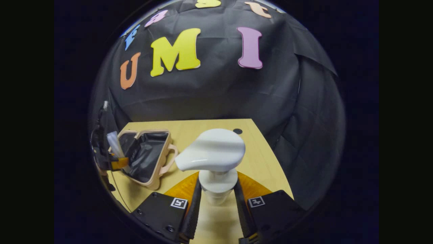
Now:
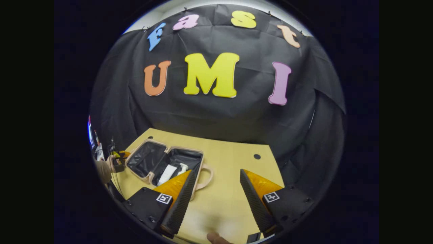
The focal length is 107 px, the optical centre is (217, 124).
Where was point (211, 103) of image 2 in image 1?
[176, 78]
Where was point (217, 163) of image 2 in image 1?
[188, 143]
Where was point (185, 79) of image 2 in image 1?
[151, 63]
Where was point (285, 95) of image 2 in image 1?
[258, 57]
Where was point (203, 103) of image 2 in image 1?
[168, 81]
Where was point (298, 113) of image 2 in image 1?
[279, 79]
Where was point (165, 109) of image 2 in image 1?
[136, 96]
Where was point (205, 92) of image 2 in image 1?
[170, 69]
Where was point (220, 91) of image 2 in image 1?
[183, 64]
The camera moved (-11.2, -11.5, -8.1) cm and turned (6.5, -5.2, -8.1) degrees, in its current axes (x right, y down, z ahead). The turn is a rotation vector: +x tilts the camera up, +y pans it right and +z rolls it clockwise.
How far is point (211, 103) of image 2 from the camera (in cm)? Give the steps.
In image 1: (176, 78)
Lens distortion: too large to triangulate
Depth by eye ≈ 68.3 cm
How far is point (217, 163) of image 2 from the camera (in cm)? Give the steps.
In image 1: (188, 143)
Lens distortion: too large to triangulate
Depth by eye ≈ 58.7 cm
